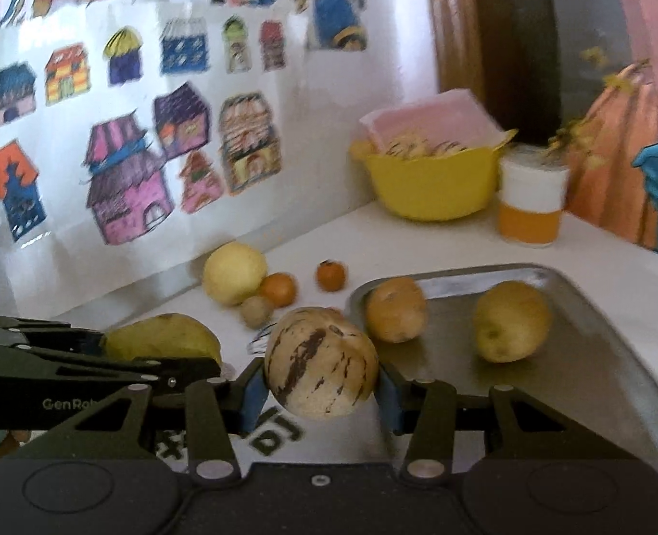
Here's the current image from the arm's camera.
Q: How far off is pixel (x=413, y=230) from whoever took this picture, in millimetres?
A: 433 mm.
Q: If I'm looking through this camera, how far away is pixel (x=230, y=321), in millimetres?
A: 302 mm.
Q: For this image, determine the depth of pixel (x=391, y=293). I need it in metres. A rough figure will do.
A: 0.25 m.
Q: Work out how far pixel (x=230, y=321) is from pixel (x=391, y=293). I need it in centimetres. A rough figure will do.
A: 14 cm.
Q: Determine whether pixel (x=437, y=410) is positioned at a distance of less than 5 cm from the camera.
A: No.
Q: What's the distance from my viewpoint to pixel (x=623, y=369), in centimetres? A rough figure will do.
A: 18 cm.
